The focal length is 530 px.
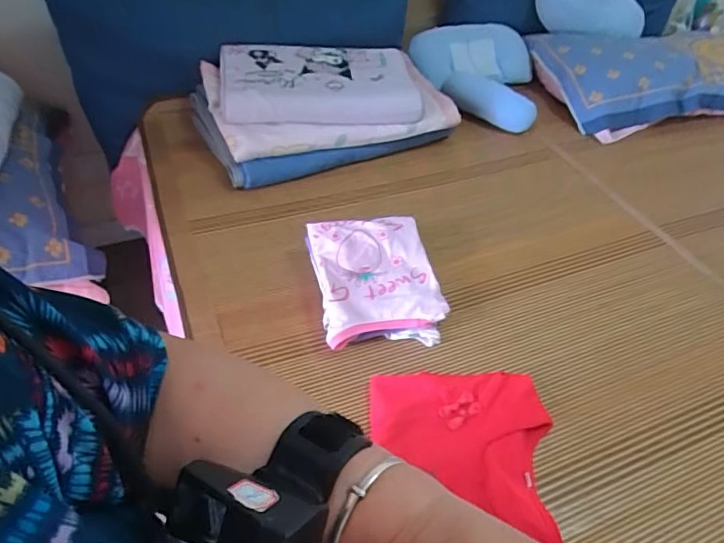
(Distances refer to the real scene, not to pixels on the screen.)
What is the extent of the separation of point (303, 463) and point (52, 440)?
0.349ft

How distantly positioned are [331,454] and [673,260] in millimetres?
951

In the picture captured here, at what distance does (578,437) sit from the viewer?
2.351 feet

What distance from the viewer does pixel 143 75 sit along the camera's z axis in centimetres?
128.8

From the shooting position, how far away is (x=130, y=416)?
26.0cm

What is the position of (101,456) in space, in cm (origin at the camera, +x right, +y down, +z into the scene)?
(-11.8, 8.4, 24.0)

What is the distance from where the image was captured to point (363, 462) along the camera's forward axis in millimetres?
251

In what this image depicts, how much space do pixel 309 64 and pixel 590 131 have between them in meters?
0.704

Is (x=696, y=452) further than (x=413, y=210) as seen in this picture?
No

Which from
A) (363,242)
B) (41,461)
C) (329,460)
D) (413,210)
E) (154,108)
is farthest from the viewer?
(154,108)

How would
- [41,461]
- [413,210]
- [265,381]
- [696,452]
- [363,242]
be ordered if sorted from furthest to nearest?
[413,210] > [363,242] > [696,452] > [265,381] > [41,461]

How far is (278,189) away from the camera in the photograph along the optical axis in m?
1.086

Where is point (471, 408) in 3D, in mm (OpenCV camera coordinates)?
(149, 186, 720)

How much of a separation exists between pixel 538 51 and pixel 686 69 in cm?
37.1

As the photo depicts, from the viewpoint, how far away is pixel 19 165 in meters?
1.200

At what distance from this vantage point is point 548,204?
3.524 ft

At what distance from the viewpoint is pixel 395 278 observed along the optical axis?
0.853 meters

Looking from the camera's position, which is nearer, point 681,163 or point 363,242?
point 363,242

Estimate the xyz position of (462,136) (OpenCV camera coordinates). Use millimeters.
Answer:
(237, -318, 1252)

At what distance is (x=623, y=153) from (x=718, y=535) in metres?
0.868

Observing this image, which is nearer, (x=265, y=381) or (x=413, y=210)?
(x=265, y=381)

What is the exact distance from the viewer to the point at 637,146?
1.273 m

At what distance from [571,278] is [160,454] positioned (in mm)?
839
